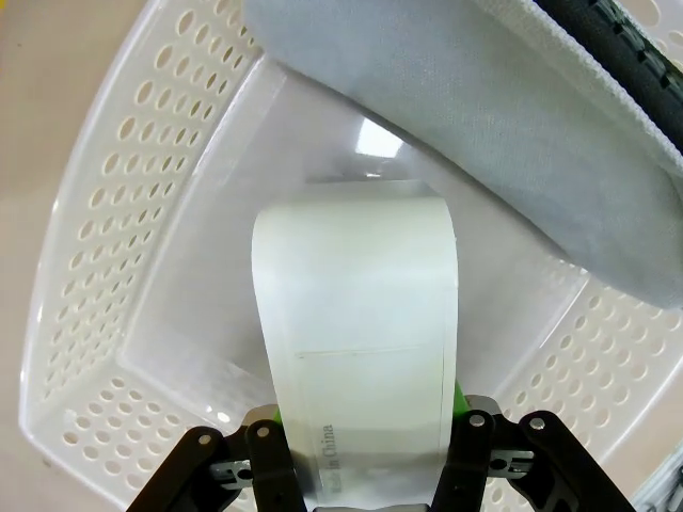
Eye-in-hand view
> Would you say the white box at (352,310) lies more than 13 centimetres from where the camera is?
nope
> How much further away from here is the spot at (299,120) than the basket at (112,225)? A rough figure will do. Use a full sentence.
Seen from the camera, the spot at (299,120) lies further off than the basket at (112,225) by about 3 centimetres.
> Determine whether the spot at (284,175) is located at a distance greater than 30 centimetres from the camera.
nope
> What's the length of the vector from the white box at (352,310) to the basket at (112,225)? A rough figure will do. Use a full sentence.
Going straight from the white box at (352,310) to the basket at (112,225) covers 10 centimetres.
> Quick one: depth of the spot at (147,376)? A rough figure will do. Use a full sentence.
Looking through the camera, the spot at (147,376) is about 19 centimetres away.
